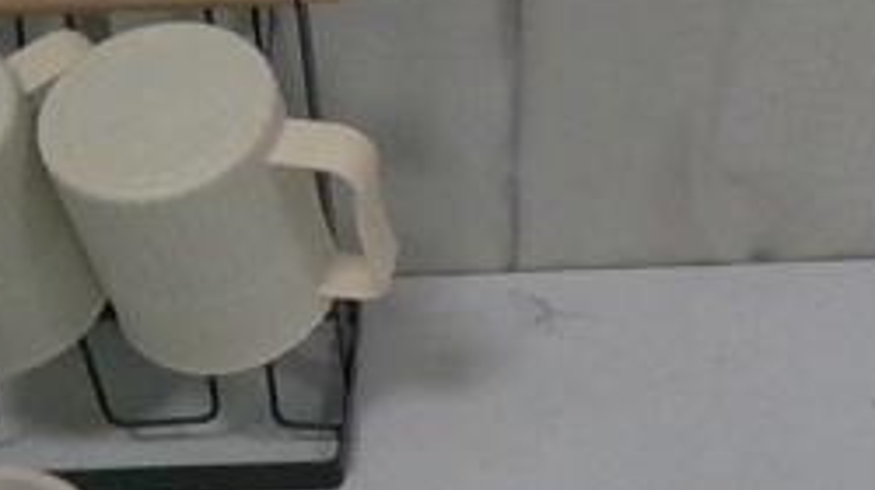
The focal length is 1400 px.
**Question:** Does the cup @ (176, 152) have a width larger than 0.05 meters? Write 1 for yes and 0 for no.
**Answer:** 1

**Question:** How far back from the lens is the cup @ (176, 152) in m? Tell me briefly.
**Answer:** In this image, the depth of the cup @ (176, 152) is roughly 0.413 meters.

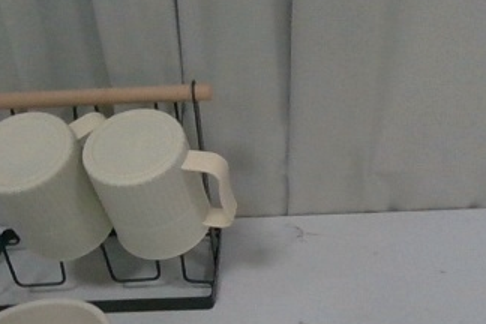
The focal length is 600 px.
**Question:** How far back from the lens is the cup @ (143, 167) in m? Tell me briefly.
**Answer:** In this image, the depth of the cup @ (143, 167) is roughly 0.413 meters.

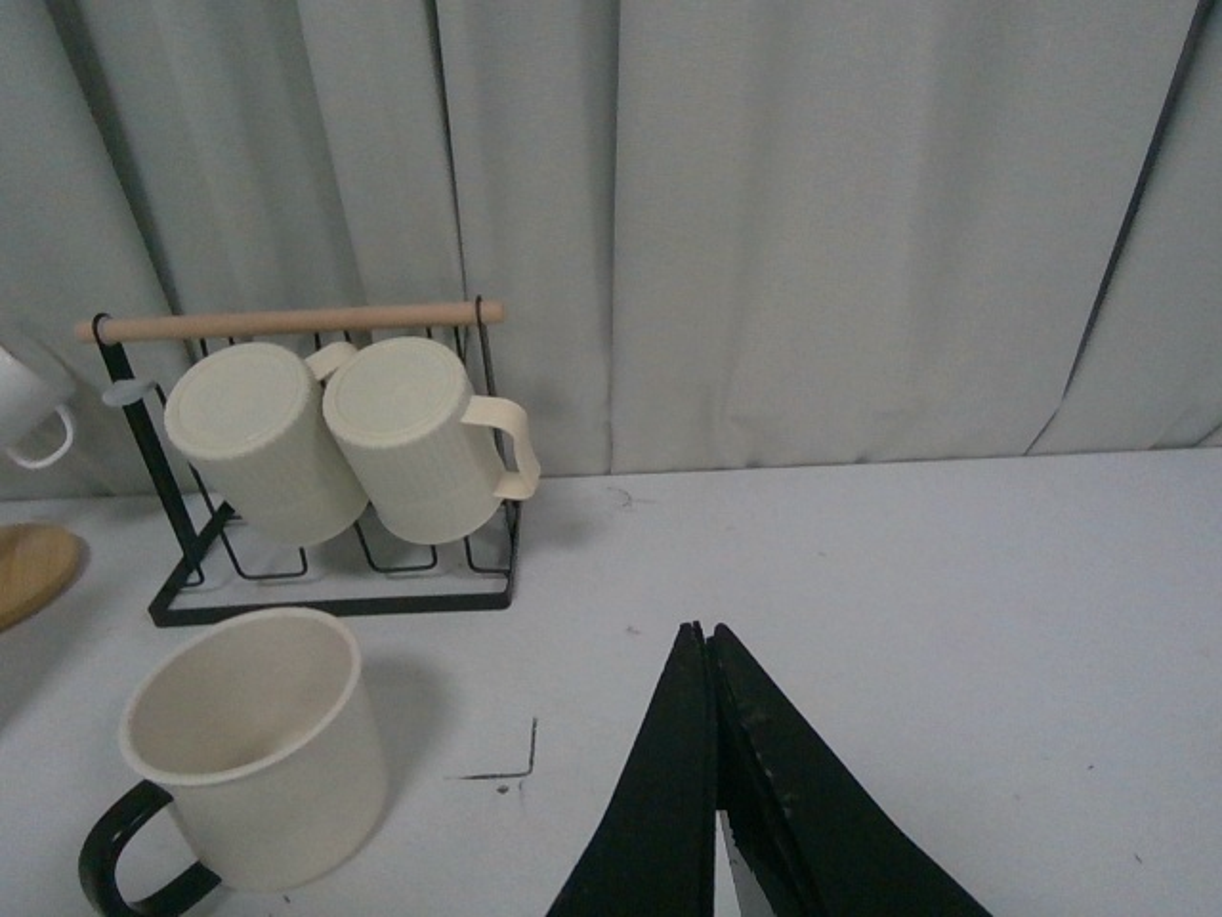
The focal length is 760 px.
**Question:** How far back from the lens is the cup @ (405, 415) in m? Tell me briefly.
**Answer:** In this image, the depth of the cup @ (405, 415) is roughly 0.375 meters.

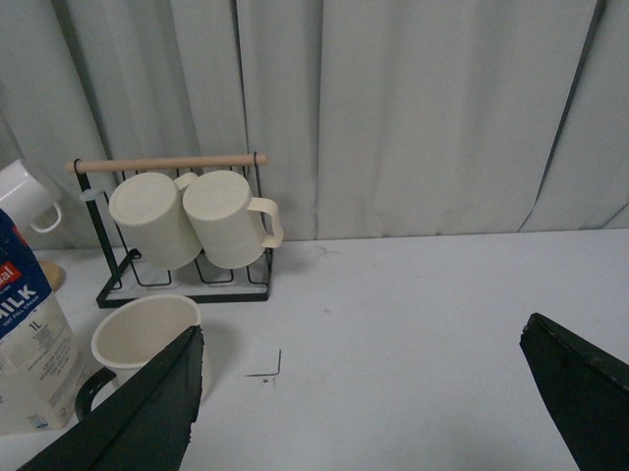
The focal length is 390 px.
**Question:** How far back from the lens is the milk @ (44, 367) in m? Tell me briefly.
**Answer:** In this image, the depth of the milk @ (44, 367) is roughly 0.331 meters.

